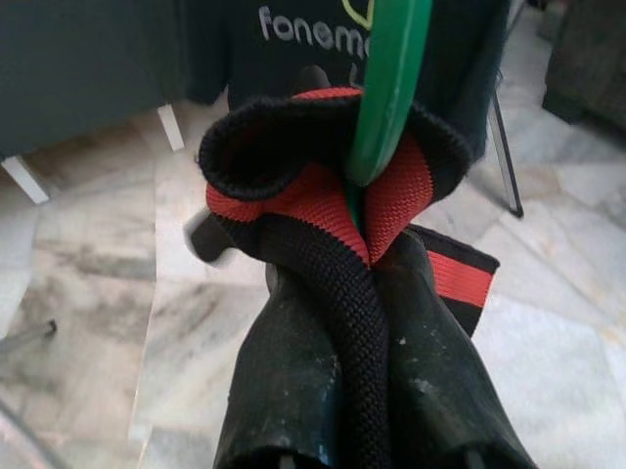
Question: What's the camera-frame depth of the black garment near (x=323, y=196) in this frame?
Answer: About 6.8 cm from the camera.

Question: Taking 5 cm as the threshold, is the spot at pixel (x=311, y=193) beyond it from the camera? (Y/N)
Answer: Y

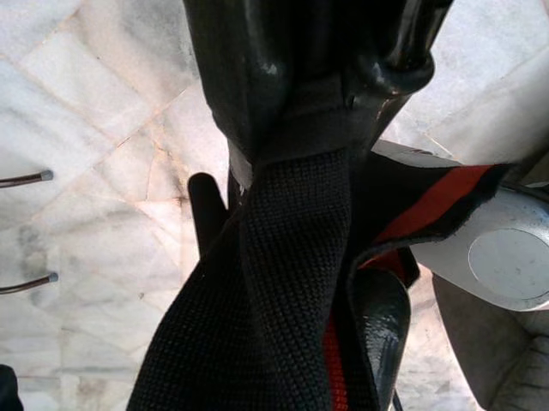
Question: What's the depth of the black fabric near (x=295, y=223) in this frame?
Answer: About 6.2 cm from the camera.

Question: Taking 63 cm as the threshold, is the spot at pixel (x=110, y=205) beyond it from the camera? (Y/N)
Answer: Y

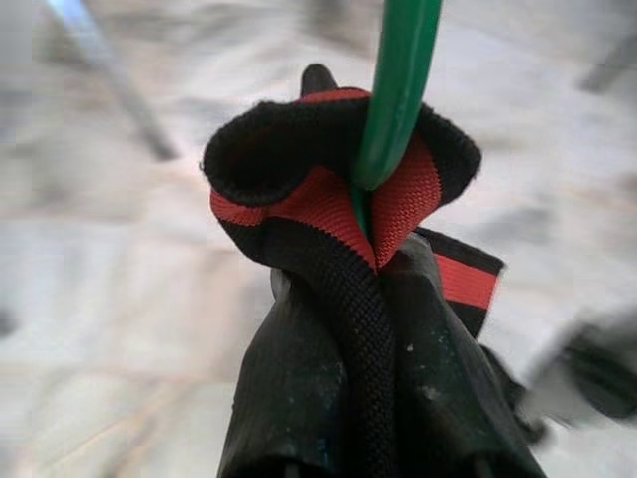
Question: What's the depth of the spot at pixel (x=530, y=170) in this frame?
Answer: About 88.2 cm from the camera.

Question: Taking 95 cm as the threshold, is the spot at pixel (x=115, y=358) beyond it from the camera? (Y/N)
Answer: N

